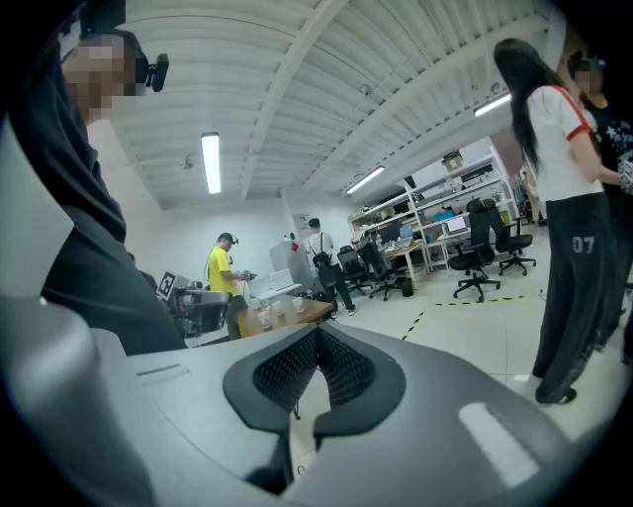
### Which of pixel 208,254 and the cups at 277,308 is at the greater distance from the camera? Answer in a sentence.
Seen from the camera, of pixel 208,254 and the cups at 277,308 the further one is pixel 208,254.

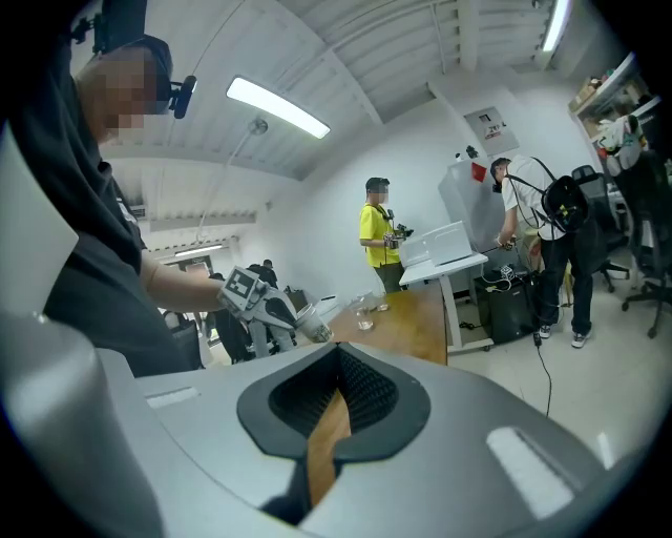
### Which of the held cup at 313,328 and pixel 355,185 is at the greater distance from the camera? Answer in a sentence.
Seen from the camera, of the held cup at 313,328 and pixel 355,185 the further one is pixel 355,185.

